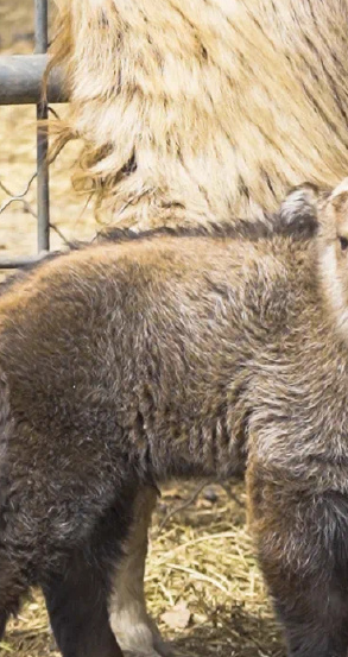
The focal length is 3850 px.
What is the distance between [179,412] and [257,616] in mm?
1679

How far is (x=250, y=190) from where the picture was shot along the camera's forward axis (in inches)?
298

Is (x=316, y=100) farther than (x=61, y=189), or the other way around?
(x=61, y=189)

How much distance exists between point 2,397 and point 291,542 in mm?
604

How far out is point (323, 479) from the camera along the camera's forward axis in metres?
7.25

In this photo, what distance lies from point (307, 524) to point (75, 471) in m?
0.45

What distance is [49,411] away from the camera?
23.5 feet

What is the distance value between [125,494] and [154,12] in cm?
95

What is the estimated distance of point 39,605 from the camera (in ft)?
29.7

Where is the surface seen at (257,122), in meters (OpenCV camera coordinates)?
(0.16, -0.40, 7.50)

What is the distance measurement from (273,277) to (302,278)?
0.06 m

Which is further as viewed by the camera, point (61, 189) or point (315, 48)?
point (61, 189)

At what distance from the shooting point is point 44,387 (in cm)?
715

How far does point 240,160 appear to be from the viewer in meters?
7.52

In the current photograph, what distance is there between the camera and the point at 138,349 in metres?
7.27

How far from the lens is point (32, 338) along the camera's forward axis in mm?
7193

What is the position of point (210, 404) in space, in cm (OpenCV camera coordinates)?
(7, 14, 734)

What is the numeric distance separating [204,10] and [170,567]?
95.7 inches

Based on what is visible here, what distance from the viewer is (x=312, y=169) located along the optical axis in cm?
758

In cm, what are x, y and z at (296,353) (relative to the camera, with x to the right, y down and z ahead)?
(23, 5, 736)
